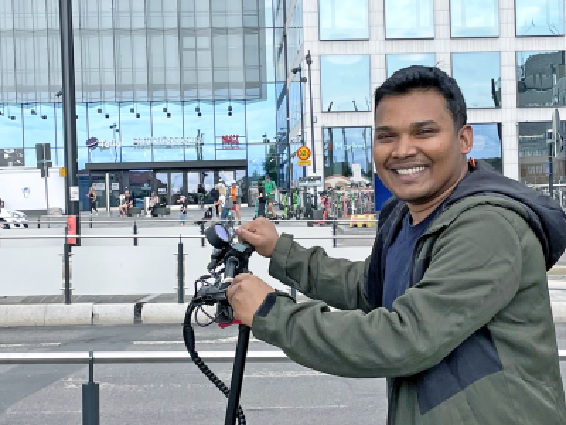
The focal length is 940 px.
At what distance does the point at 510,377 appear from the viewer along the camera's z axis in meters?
1.93

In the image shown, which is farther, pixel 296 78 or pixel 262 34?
pixel 262 34

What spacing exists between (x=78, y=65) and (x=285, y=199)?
2640 cm

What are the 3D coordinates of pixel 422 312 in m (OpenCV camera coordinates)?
(0.28, 0.20, 1.89)

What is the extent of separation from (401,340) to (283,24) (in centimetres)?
5843

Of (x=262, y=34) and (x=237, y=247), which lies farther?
(x=262, y=34)

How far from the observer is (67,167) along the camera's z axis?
19723 millimetres

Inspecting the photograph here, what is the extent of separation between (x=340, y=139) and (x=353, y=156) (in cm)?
99

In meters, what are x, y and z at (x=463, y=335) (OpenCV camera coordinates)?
(0.36, 0.25, 1.89)

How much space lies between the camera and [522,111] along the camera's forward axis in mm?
43464

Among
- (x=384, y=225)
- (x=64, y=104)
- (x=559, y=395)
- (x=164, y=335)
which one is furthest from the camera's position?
(x=64, y=104)

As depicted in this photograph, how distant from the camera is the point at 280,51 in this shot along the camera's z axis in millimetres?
60557

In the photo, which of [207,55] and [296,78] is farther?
[207,55]

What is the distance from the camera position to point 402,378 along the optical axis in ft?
6.79

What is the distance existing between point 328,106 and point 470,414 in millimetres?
41906

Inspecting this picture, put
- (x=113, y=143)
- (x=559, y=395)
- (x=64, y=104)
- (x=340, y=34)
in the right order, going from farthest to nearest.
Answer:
1. (x=113, y=143)
2. (x=340, y=34)
3. (x=64, y=104)
4. (x=559, y=395)

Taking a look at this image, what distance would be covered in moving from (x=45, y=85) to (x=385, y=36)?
28.0 meters

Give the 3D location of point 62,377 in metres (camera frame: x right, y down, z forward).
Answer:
(-0.83, 0.62, 3.57)

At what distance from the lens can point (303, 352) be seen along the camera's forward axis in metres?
1.95

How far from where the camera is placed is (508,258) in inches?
75.5

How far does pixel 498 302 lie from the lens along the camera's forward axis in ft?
6.23

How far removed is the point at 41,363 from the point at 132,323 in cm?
924

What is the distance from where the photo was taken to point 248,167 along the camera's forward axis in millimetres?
61021
